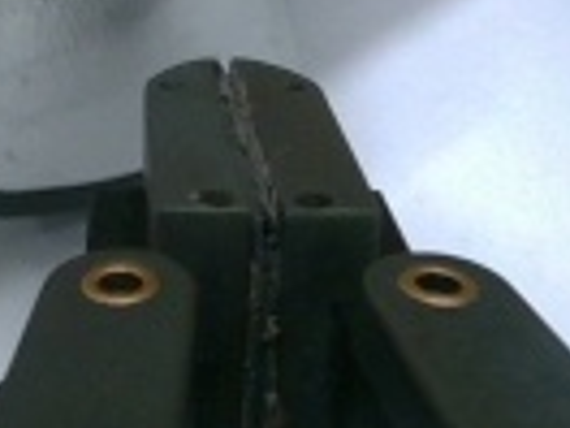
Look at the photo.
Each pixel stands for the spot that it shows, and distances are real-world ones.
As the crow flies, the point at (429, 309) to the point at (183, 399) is 2.2 centimetres.
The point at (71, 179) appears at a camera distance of 11.9 centimetres.
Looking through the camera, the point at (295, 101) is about 9.9 centimetres away.
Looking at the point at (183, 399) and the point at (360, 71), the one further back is the point at (360, 71).
